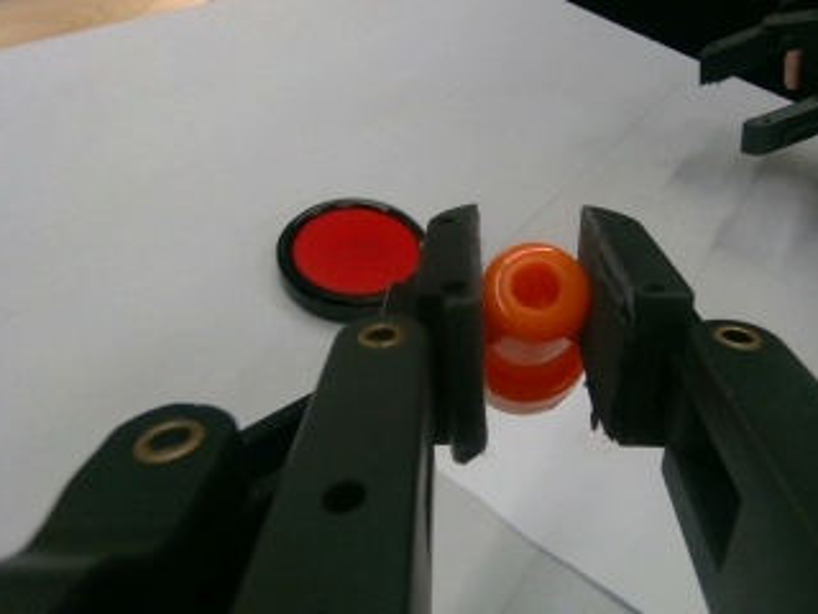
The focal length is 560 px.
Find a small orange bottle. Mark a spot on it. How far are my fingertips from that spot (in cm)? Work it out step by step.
Where the fingertips would meet: at (515, 283), depth ≈ 10.8 cm
Small orange bottle: at (532, 277), depth ≈ 10.4 cm
Ahead = object depth − fingertip depth = 10.4 − 10.8 = -0.4 cm
Right of the fingertips ≈ 0.3 cm
Down from the fingertips ≈ -0.1 cm
Total distance = √(ahead² + right² + down²) = √((-0.4)² + 0.3² + (-0.1)²) = 0.5 cm
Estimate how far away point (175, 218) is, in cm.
25.4
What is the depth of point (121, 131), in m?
0.286
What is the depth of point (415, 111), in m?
0.354
